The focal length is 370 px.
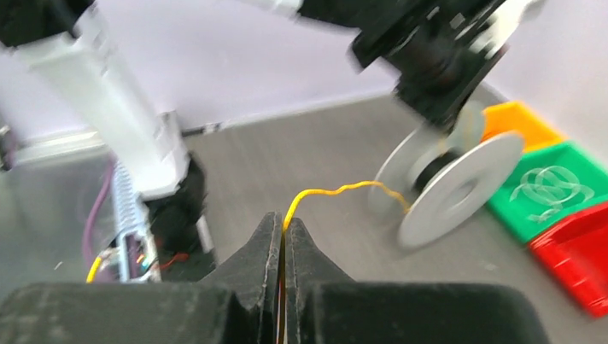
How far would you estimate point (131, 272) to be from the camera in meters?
0.502

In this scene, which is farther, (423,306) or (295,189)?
(295,189)

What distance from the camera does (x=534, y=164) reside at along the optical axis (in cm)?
63.5

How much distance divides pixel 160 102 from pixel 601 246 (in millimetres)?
802

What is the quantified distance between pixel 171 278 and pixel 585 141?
2.628ft

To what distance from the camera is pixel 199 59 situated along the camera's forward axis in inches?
27.11

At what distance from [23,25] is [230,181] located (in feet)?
1.317

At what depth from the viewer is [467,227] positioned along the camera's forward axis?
1.965ft

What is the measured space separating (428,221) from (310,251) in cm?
41.3

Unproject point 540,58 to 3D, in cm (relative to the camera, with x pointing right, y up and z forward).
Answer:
(49.2, 23.6, 78.7)

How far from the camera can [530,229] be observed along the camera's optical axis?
0.552 metres

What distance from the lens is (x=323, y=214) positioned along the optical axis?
1.959 feet

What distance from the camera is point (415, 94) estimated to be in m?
0.391

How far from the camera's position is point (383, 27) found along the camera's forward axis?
0.286 m

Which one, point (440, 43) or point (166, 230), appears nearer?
point (440, 43)

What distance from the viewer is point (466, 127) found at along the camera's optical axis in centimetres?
45.4

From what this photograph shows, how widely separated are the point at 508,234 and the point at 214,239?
0.463 m

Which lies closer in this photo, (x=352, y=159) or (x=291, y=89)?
(x=352, y=159)

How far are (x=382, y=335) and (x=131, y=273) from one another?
0.545 metres

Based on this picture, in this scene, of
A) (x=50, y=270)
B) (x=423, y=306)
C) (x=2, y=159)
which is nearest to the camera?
(x=423, y=306)

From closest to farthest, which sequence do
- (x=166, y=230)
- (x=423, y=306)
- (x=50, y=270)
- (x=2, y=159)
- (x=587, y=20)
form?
(x=423, y=306) < (x=166, y=230) < (x=50, y=270) < (x=2, y=159) < (x=587, y=20)

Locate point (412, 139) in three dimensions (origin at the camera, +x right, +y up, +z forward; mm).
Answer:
(125, 37, 432)

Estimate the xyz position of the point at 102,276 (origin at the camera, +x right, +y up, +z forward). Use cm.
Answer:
(-27.6, -14.4, 49.0)
